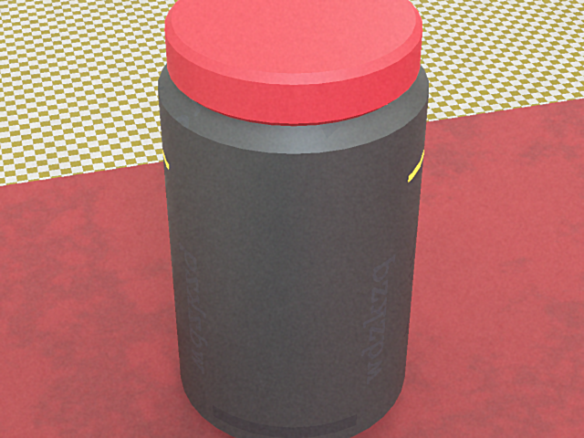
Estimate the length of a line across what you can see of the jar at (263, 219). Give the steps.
Physical size: about 7.2 cm
Endpoints: (168, 219), (417, 219)
Size in the image = 417 - 168 = 249 px
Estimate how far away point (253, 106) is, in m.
0.275
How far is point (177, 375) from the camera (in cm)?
37.6
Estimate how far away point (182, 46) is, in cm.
28.3
